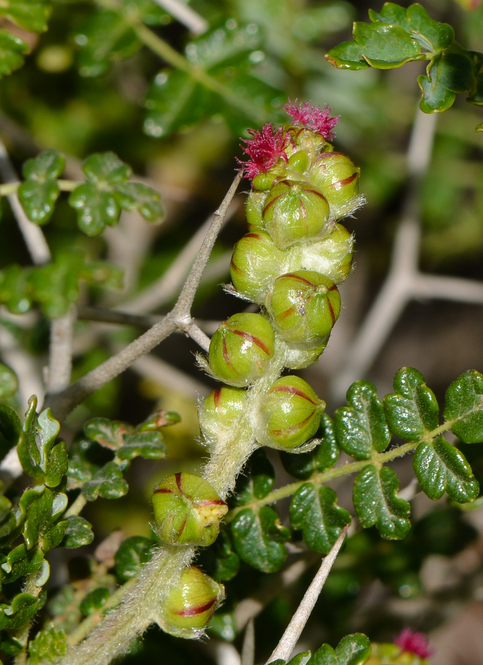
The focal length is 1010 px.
Estimate the real-world distance between the woody gray branch at pixel [155, 332] and the green unripe fruit at pixel [303, 306]. No need to be exact.
roughly 1 cm

Can u tell how long the cluster of buds on stalk at pixel [272, 334] is
No need to be exact.
roughly 3 cm

Tell me how far into the scene the woody gray branch at pixel [155, 332] sits, measured from the camera. No need to be exact.
roughly 6 cm

